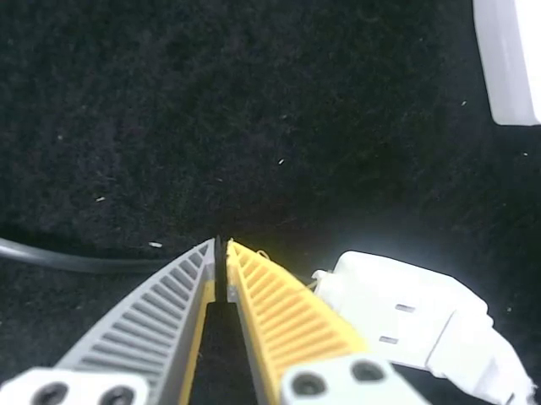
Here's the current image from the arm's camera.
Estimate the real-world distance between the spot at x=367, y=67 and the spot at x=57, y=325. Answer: Somewhere around 11.9 cm.
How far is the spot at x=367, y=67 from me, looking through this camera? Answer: 11.5 cm, roughly.
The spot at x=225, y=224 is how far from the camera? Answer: 11.7 cm from the camera.
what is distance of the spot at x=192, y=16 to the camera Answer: Its depth is about 10.2 cm.
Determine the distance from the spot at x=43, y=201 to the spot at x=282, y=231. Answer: Close to 6.9 cm.
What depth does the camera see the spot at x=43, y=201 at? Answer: I'd estimate 10.5 cm.
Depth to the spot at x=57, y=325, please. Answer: About 11.4 cm.
